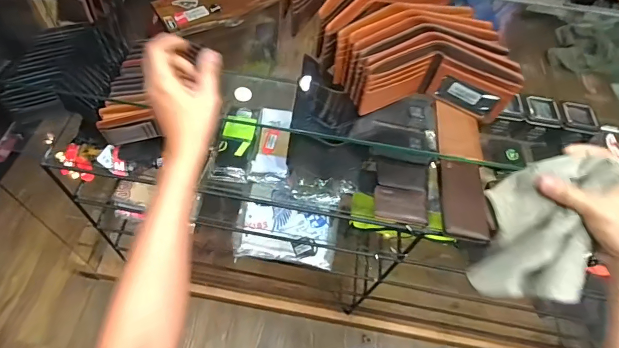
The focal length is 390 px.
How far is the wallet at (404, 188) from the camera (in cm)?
82.3
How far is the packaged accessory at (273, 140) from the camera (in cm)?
101.1
